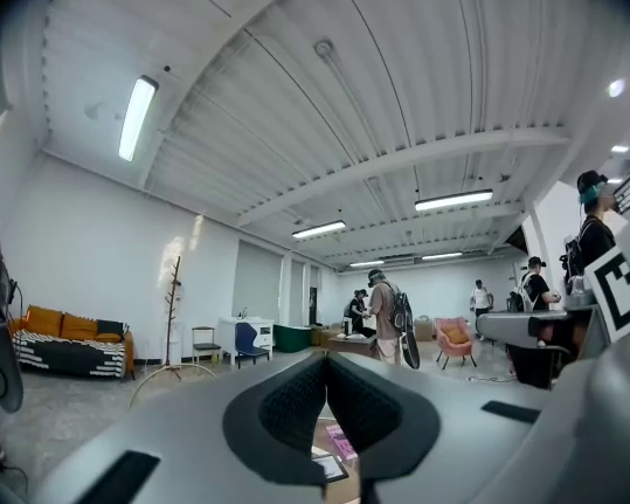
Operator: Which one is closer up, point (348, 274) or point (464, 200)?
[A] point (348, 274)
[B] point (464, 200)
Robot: [B] point (464, 200)
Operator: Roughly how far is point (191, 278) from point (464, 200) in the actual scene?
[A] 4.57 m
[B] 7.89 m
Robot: [A] 4.57 m
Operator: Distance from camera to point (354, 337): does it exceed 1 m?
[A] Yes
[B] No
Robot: [A] Yes
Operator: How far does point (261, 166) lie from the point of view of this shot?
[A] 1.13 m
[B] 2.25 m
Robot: [B] 2.25 m
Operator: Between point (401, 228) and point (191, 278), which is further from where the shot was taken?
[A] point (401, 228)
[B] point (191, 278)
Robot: [A] point (401, 228)
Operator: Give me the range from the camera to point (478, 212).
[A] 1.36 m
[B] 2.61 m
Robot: [B] 2.61 m
